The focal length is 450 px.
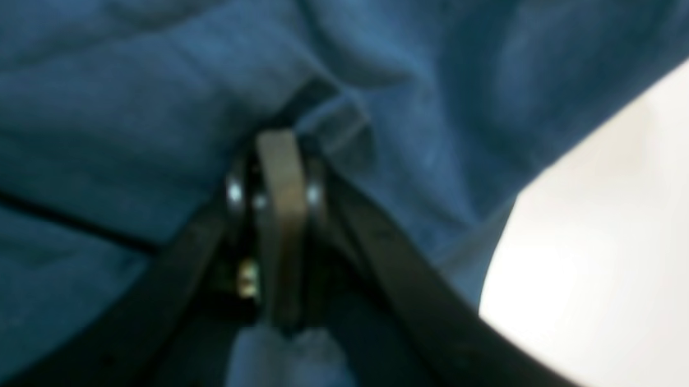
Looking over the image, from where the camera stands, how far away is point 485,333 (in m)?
0.062

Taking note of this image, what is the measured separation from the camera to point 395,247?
7.9cm

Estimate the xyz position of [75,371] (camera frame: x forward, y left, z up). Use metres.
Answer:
(0.049, 0.032, -0.021)

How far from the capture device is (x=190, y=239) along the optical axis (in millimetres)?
79

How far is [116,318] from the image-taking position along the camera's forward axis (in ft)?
0.194

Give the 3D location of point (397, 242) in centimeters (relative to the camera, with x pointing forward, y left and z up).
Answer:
(8.1, -0.9, -0.9)

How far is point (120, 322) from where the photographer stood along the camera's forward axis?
0.058m

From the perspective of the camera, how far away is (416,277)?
0.073 metres

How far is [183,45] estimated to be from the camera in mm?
102

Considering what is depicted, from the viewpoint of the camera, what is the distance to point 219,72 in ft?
0.339

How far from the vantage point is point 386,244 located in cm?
8.0
